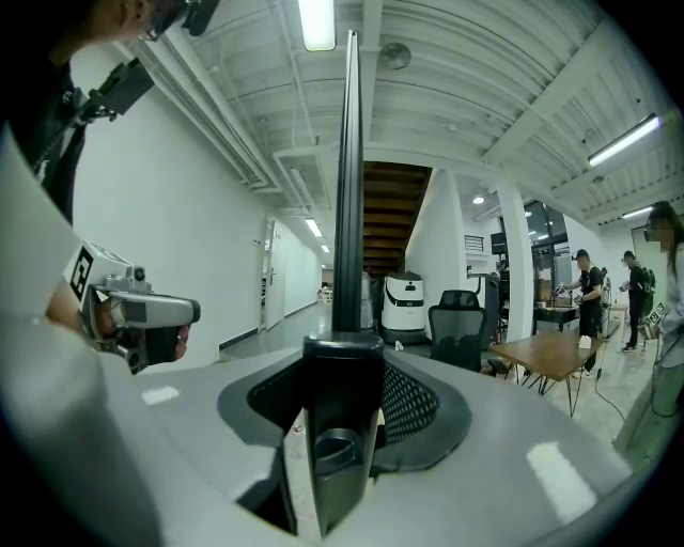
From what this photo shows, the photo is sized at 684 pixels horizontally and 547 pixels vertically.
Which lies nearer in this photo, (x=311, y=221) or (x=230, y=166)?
(x=230, y=166)

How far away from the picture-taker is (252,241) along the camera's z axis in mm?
2358

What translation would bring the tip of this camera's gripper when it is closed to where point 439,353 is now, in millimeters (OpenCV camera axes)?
(741, 587, 935)

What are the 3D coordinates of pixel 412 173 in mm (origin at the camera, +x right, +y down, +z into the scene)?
(914, -1273, 1871)

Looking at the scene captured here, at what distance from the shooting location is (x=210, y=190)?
141.4cm

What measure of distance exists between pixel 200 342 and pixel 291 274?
2.57 m

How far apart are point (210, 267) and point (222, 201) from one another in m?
0.83

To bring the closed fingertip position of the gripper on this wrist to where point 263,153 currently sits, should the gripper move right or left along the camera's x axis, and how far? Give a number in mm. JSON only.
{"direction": "left", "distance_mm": 973}

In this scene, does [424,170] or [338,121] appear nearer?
[338,121]

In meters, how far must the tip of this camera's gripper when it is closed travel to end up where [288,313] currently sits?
4.02

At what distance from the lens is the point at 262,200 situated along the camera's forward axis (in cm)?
247.6

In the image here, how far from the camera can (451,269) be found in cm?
162.7

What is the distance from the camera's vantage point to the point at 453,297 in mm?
1159

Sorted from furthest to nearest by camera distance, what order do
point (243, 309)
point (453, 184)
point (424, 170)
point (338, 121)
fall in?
point (243, 309) > point (424, 170) > point (453, 184) > point (338, 121)

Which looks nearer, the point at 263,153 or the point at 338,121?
the point at 338,121

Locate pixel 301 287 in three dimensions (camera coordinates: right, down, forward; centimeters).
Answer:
(-109.4, 49.7, 417.9)

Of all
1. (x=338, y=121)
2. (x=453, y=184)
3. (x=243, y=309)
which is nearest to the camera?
(x=338, y=121)

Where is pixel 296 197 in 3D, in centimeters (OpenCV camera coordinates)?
(-78.9, -122.1, 254.2)

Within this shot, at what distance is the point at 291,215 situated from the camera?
3.15 meters

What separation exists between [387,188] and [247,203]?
80.91 inches

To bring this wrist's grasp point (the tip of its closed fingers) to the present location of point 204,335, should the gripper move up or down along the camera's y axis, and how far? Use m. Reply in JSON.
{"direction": "down", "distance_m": 0.715}

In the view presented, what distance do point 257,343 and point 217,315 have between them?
29.11 inches

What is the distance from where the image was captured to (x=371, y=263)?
334.2cm

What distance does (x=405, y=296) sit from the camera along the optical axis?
2.18m

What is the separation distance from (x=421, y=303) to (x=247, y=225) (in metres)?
2.81

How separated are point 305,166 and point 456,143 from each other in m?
2.01

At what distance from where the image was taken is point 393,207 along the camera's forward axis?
2337 millimetres
